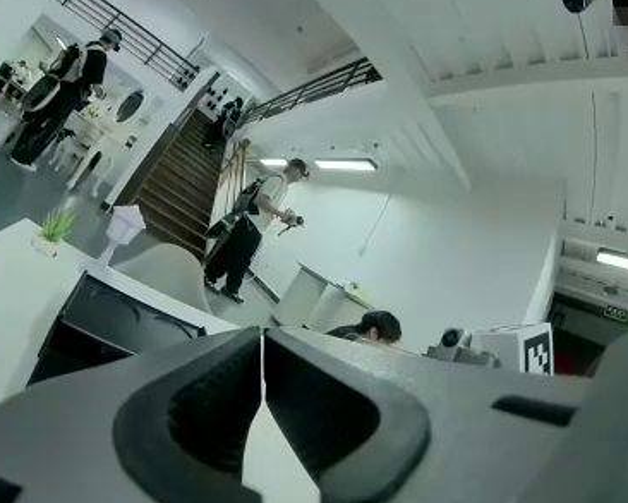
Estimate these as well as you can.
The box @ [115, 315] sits thirty centimetres from the camera.
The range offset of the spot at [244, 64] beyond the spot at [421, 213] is two hundred forty-four centimetres.
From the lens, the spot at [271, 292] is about four hundred three centimetres away.
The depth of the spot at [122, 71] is three hundred ninety-two centimetres.
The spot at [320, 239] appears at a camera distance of three hundred eighty-seven centimetres.
